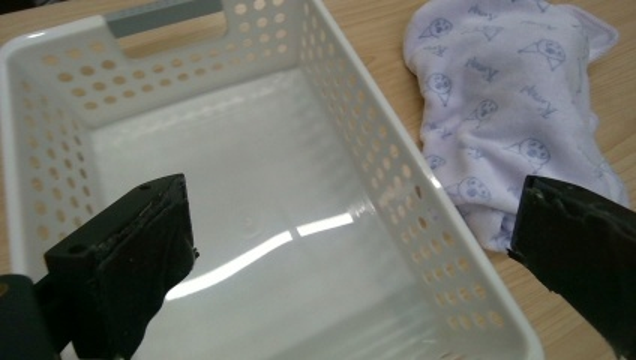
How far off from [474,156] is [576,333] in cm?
14.2

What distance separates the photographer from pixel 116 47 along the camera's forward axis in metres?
0.228

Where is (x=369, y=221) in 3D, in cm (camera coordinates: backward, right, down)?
(-25.1, 4.1, 3.2)

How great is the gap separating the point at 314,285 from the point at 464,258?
10.4cm

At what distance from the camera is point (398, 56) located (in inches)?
12.95

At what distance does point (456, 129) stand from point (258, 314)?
208 millimetres

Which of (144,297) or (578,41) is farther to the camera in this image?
(578,41)

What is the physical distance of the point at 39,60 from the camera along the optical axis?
0.697ft

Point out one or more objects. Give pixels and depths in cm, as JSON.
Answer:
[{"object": "cloth", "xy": [503, 105], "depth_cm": 23.7}, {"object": "basket", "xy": [390, 173], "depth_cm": 21.5}]

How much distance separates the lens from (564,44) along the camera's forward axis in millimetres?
235

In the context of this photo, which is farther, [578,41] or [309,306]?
[578,41]

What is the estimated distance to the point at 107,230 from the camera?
0.197 feet

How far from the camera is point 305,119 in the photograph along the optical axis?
0.944ft

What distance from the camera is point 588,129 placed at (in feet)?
0.733

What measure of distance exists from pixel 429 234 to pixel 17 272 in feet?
0.696

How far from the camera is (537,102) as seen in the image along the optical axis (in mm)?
221

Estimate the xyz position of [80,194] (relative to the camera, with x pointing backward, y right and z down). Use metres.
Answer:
(-0.219, -0.160, 0.010)

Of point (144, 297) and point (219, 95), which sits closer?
point (144, 297)
